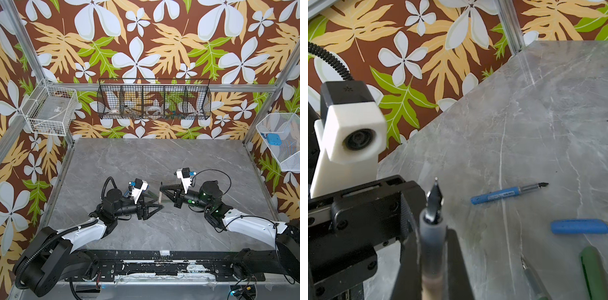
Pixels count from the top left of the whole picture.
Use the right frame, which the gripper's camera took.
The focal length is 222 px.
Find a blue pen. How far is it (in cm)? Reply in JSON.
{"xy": [507, 194], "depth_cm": 34.9}
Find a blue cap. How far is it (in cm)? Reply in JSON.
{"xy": [579, 226], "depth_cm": 26.4}
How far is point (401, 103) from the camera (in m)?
0.702
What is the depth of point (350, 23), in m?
0.587
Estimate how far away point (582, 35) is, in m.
0.574
